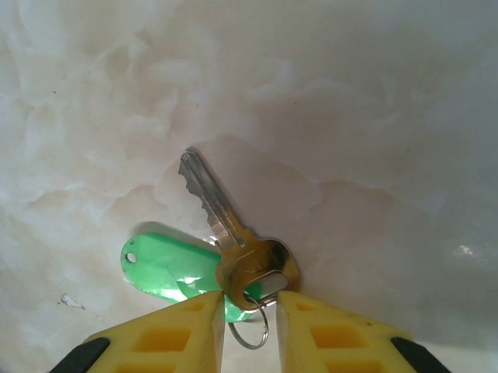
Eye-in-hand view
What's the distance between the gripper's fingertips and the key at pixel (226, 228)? 25 millimetres.
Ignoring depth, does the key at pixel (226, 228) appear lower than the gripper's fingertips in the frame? No.
